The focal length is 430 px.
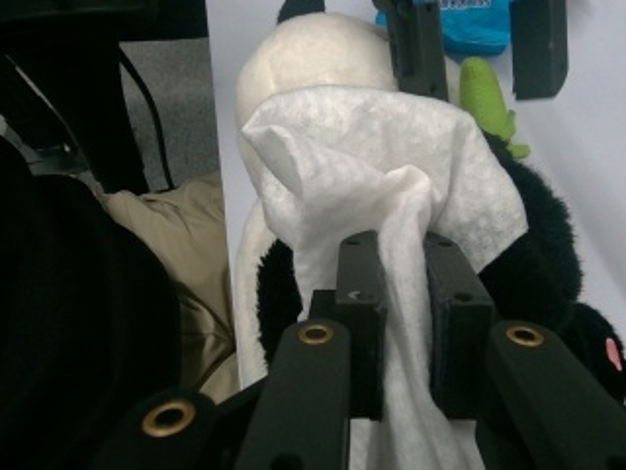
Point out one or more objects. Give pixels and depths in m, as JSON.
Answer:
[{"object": "white wipe", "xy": [368, 155], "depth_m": 0.110}]

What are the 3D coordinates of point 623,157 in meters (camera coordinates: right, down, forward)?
(0.220, -0.055, 0.280)

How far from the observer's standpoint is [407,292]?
0.288ft

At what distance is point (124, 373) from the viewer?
0.305 metres

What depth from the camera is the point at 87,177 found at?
128.3cm

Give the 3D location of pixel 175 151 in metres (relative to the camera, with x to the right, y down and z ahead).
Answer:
(-0.409, -0.250, 1.316)

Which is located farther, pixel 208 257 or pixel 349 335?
pixel 208 257

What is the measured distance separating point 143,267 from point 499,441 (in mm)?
353

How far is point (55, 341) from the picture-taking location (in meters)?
0.287

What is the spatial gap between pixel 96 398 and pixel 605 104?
42.4 centimetres

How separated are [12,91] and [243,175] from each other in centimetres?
117.9

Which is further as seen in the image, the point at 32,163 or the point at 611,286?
the point at 32,163

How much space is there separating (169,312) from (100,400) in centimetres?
8.8

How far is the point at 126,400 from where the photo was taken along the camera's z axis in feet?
0.993

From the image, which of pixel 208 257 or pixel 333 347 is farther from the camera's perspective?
pixel 208 257

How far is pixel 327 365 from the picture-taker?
62 millimetres

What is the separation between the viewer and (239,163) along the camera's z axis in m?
0.321

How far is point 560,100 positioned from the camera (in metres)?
0.317
